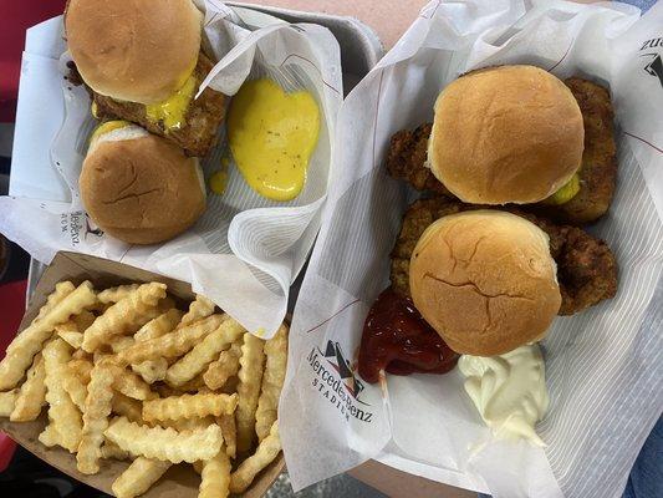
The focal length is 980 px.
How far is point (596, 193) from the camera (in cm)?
49.6
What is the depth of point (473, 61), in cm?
50.4
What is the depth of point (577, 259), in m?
0.490
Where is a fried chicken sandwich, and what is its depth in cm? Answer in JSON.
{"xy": [516, 143], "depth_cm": 46.7}
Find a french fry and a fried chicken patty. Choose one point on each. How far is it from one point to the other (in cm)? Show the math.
French fry: pixel (166, 441), depth ≈ 54.1 cm
Fried chicken patty: pixel (590, 169), depth ≈ 49.6 cm
Offset in the image plane ≈ 26.7 cm
Depth offset = 54.1 − 49.6 = 4.5 cm
Total distance = √(offset in the image plane² + depth offset²) = √(26.7² + 4.5²) = 27.1 cm
